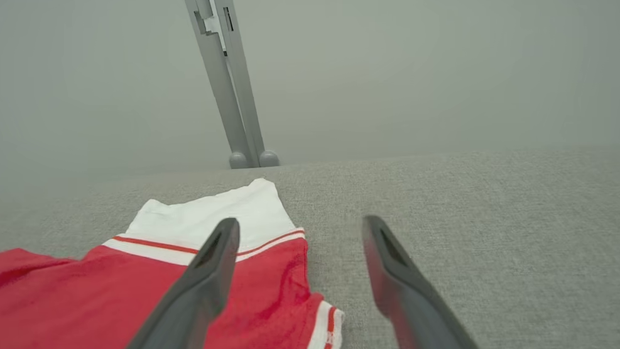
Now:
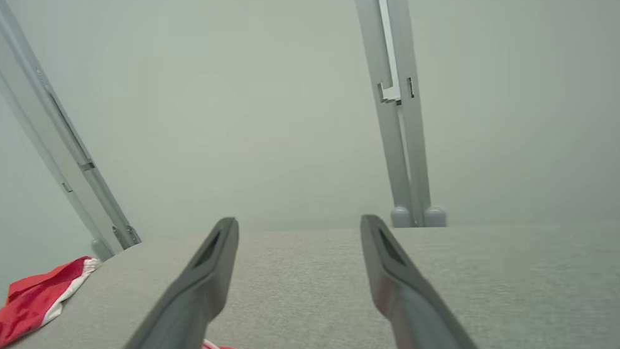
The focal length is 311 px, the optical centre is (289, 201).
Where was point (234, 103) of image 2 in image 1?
[25, 24]
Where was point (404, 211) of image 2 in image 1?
[241, 156]
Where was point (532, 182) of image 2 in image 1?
[344, 125]
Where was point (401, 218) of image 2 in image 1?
[239, 162]
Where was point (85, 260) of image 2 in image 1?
out of view
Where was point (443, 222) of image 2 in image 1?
[276, 164]
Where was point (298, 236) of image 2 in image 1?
[89, 187]
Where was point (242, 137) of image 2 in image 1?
[44, 70]
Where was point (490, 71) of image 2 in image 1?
[303, 8]
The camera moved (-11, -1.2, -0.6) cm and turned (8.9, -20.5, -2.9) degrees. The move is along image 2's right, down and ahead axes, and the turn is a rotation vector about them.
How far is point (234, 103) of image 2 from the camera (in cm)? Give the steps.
In image 1: (25, 24)
Lens distortion: too large to triangulate
Estimated depth ≈ 72.2 cm
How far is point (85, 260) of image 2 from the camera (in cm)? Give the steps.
In image 1: out of view, so can't triangulate
Estimated depth ≈ 56.6 cm
